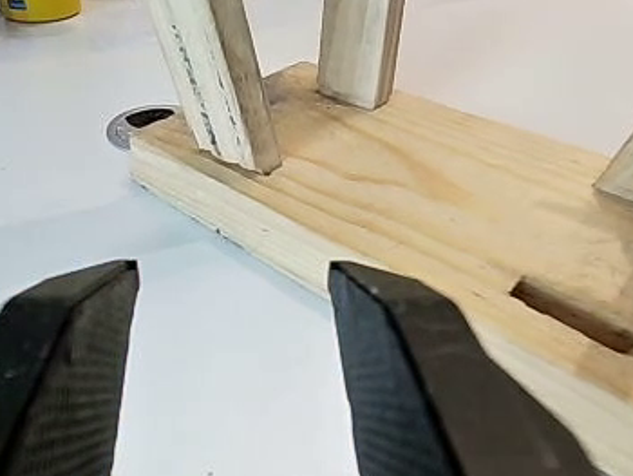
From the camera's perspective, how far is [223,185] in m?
0.217

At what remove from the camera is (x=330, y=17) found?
0.276 metres

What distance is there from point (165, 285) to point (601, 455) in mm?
146

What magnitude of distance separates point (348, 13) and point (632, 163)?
137mm

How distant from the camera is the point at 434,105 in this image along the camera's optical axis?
0.292 metres

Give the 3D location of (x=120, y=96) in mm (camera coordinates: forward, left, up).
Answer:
(335, 125, 91)

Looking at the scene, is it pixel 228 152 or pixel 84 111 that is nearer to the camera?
pixel 228 152

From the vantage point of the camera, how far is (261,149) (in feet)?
0.711

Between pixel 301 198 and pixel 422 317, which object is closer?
pixel 422 317

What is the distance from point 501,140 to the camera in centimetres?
26.8

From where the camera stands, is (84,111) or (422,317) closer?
(422,317)

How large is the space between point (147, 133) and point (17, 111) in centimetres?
12.4

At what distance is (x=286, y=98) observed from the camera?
0.287 m

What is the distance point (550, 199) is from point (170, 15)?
160mm

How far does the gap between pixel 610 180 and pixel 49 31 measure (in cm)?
41.0

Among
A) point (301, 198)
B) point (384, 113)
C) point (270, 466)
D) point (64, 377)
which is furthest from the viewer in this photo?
point (384, 113)

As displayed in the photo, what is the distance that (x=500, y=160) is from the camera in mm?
254

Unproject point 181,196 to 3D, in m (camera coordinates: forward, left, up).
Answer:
(0.237, 0.060, 0.018)

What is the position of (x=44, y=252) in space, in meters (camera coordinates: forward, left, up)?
(0.211, 0.112, -0.006)

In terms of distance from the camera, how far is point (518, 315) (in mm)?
179

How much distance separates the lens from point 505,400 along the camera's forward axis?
0.211ft

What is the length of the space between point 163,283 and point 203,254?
23 millimetres

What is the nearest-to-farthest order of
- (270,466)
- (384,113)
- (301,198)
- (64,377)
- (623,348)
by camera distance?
(64,377)
(270,466)
(623,348)
(301,198)
(384,113)
